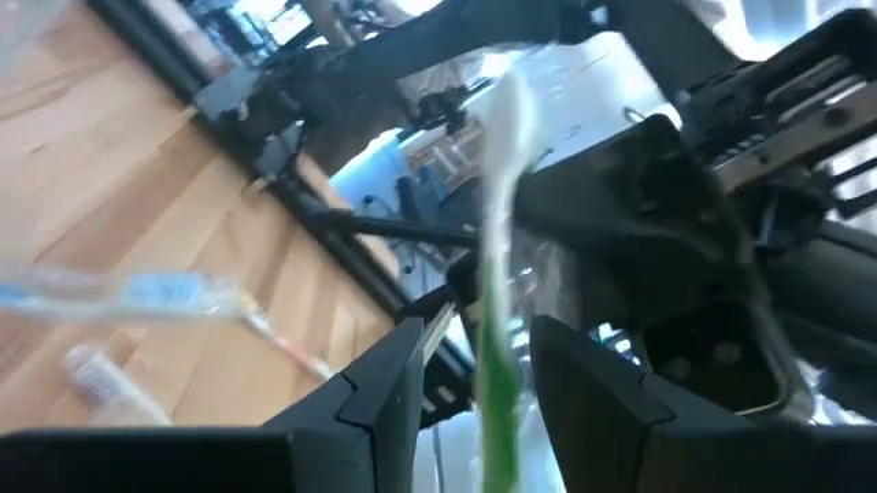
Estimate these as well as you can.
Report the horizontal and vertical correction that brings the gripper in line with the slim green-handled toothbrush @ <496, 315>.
0.3 centimeters to the right, then 0.3 centimeters up
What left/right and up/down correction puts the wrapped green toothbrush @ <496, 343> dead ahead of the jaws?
0.3 centimeters to the right, then 0.3 centimeters down
